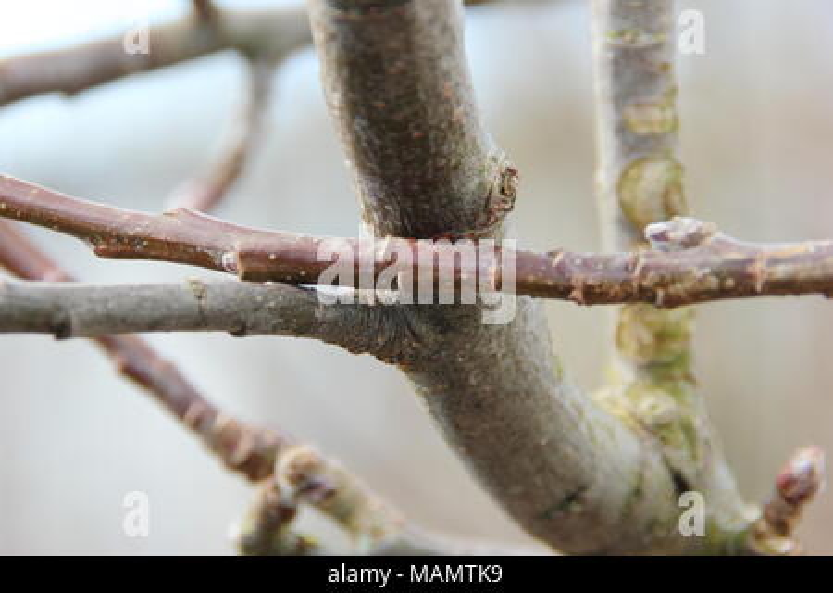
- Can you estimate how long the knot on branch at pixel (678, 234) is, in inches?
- 0.4 in
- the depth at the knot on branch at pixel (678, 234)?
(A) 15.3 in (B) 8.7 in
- B
